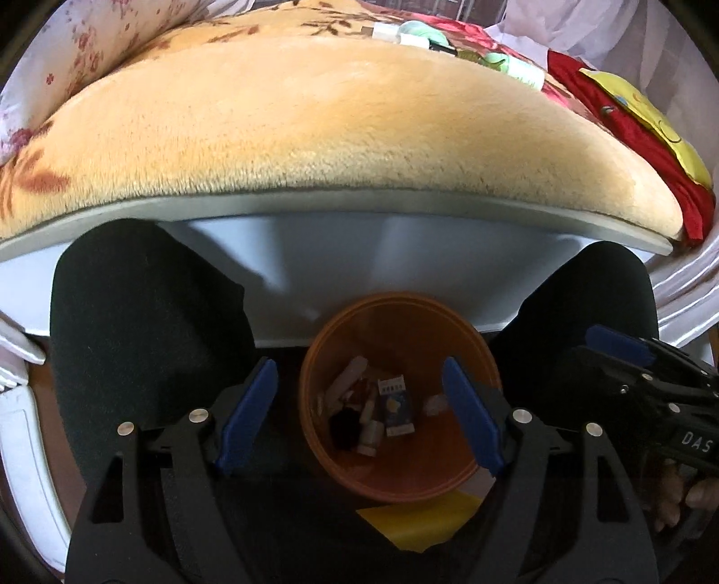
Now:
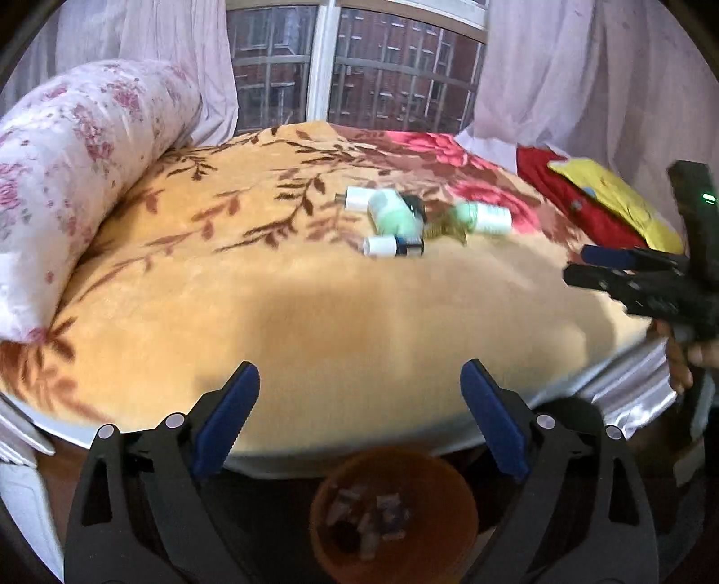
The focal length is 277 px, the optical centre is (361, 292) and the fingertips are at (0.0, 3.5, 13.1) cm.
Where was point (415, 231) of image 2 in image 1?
[448, 44]
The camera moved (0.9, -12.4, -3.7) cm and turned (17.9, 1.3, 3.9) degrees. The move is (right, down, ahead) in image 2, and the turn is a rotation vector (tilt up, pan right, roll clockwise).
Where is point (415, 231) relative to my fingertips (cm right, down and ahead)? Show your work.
Match in image 1: (448, 44)
Lens distortion: too large to triangulate
Estimated depth ≈ 30.5 cm
Right of the camera ≈ 6.1 cm
Down from the camera ≈ -6.9 cm
From the fingertips = (right, down, depth) − fingertips = (6.1, -6.9, 30.5) − (0.0, 3.5, 13.1) = (6.1, -10.4, 17.4) cm
Between the fingers? no
